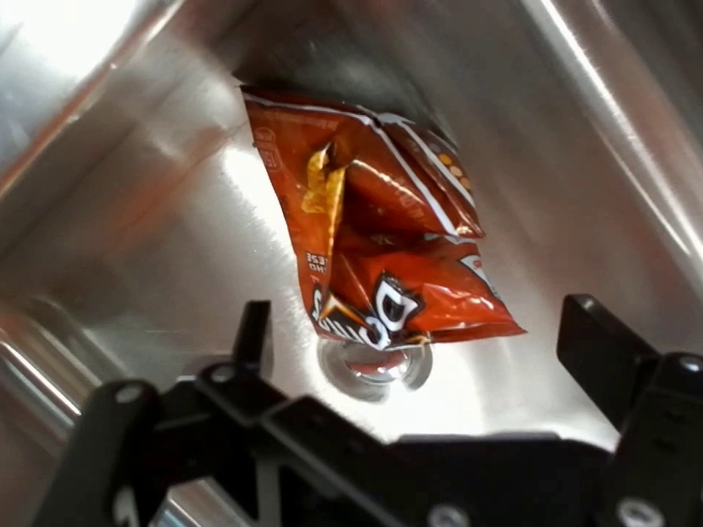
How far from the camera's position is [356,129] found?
0.214 m

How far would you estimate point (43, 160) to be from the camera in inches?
6.57

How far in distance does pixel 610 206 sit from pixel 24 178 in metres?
0.231

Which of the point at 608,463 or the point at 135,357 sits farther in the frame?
the point at 135,357

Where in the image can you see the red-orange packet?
[384, 211]

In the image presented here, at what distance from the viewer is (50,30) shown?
14.0 centimetres

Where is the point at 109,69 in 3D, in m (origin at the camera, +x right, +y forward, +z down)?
(-0.067, 0.145, -0.054)

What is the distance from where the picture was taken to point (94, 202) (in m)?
0.260

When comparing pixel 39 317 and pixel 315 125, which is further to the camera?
pixel 39 317

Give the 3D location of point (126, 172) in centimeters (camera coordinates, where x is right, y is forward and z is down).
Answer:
(-10.7, 24.9, -4.3)

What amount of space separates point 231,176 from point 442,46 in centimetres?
11.4

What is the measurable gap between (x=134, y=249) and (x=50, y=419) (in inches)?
4.90

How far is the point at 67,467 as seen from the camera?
0.281 feet

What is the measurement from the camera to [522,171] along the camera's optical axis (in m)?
0.243

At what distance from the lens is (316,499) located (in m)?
0.085

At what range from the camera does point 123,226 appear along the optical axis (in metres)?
0.278

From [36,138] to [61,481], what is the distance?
0.113 metres

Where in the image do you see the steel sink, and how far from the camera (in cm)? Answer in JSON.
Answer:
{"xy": [172, 219], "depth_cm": 27.4}

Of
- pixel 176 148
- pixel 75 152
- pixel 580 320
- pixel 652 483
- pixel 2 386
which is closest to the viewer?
pixel 652 483
